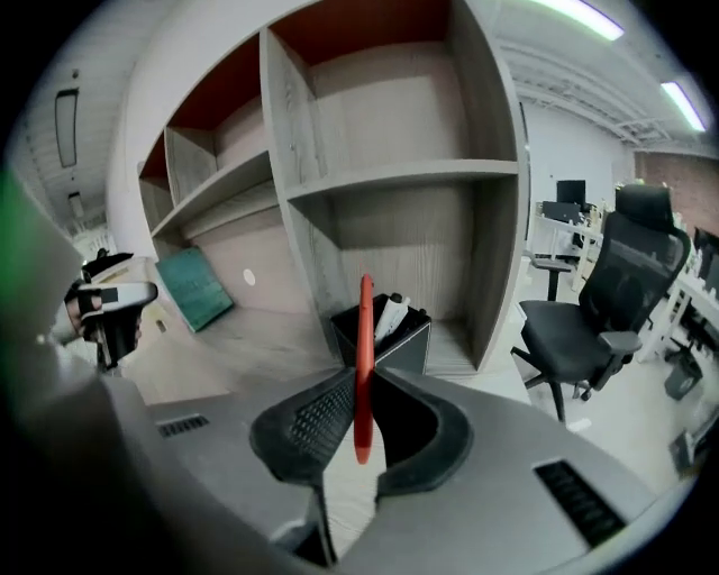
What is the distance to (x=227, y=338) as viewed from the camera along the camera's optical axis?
14.32 inches

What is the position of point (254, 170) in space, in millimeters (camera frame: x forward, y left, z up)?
(201, 164, 174)

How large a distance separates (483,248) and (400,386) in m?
0.23

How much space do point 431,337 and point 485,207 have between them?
24.0 cm

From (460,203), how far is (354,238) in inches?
7.67

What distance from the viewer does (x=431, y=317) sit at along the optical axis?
35.0 centimetres

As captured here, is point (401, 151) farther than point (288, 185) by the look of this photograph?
Yes

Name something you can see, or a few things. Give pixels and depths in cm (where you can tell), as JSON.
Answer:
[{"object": "red pen", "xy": [365, 353], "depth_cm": 11.4}, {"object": "pen holder", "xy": [393, 336]}]

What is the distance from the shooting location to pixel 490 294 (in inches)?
7.76

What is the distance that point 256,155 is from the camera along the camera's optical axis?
15.6cm

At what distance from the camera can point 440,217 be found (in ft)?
0.84

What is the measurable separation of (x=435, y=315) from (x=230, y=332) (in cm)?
52.2

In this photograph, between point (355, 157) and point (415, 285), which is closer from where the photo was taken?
point (355, 157)

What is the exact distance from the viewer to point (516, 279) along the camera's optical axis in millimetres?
147

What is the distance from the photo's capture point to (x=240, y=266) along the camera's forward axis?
42.6 centimetres

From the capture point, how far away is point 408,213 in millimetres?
269

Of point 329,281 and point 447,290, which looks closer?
point 329,281

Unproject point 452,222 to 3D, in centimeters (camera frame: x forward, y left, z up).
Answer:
(25.4, -14.8, 10.4)
